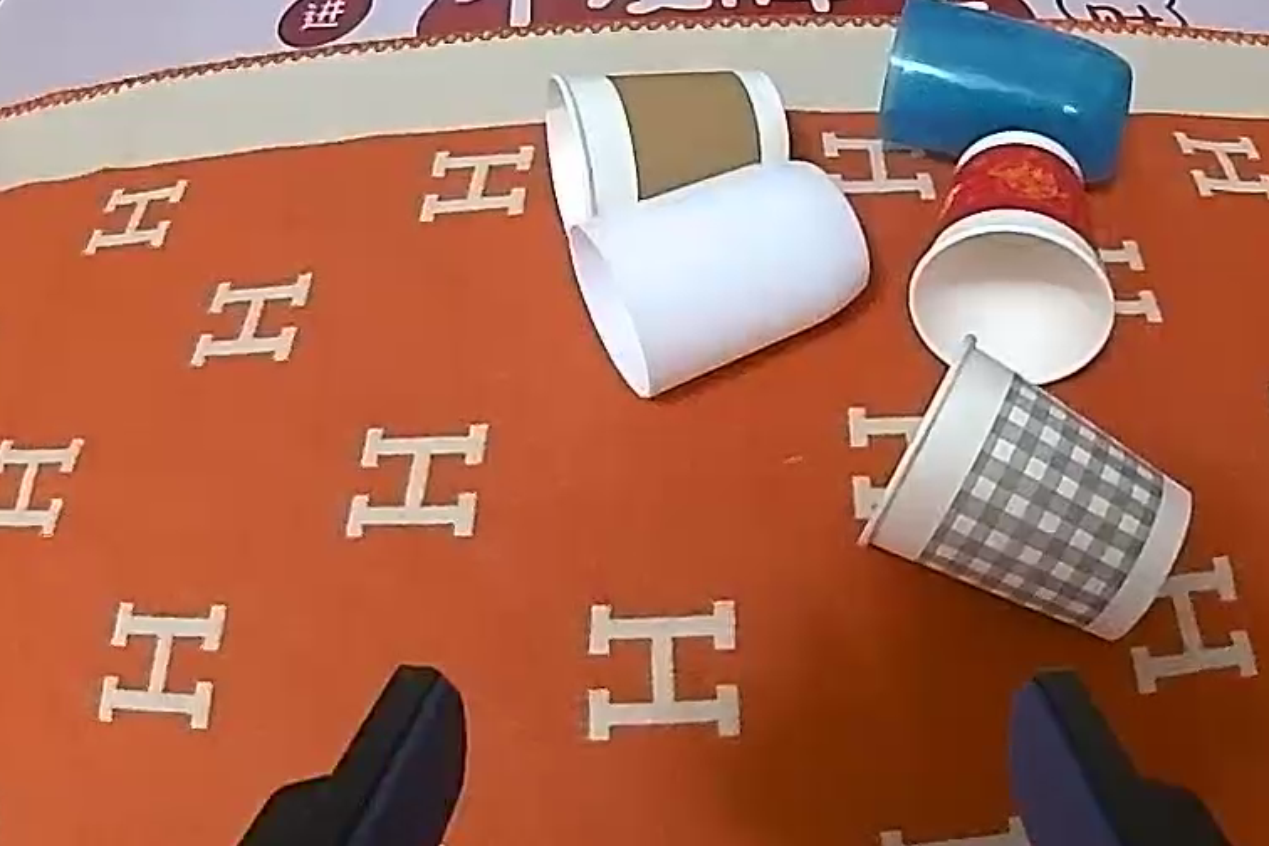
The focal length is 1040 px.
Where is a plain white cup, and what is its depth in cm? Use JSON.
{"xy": [697, 276], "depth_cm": 34.3}
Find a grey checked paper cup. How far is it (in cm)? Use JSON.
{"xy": [1014, 496], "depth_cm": 28.6}
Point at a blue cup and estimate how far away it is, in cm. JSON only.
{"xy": [967, 73], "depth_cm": 40.3}
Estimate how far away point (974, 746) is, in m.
0.303
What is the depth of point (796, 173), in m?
0.365
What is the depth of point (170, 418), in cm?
36.7
